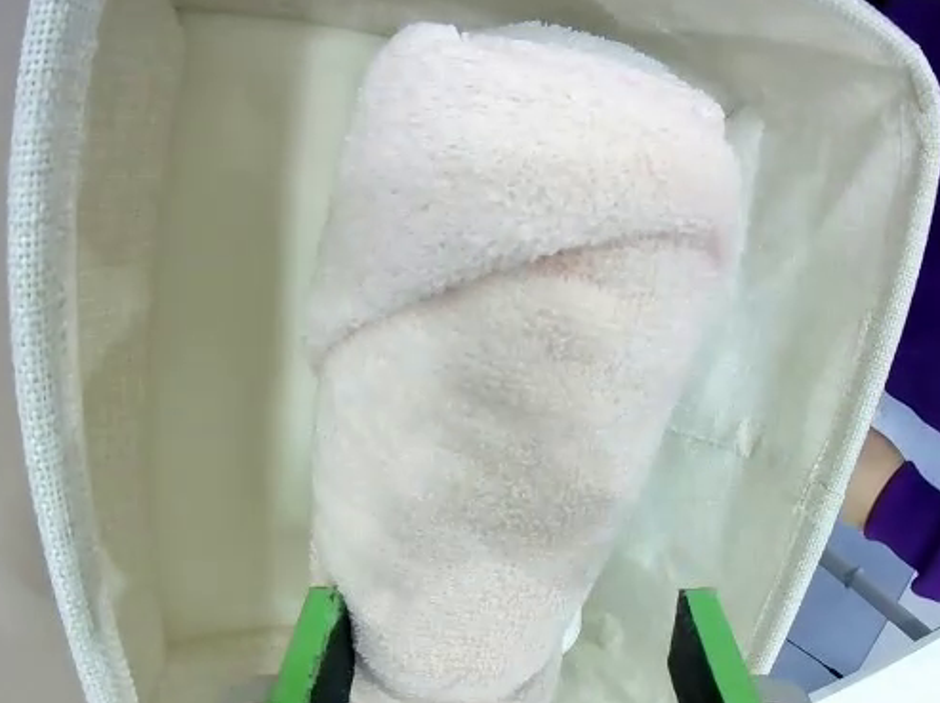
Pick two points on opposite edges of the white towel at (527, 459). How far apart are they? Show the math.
True span ≈ 6.4 cm
Endpoints: (320, 404), (640, 490)
Apparent span = √((640 - 320)² + (490 - 404)²) = 331 px
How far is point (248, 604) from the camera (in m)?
0.26
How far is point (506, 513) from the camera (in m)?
0.12
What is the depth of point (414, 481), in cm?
12.0
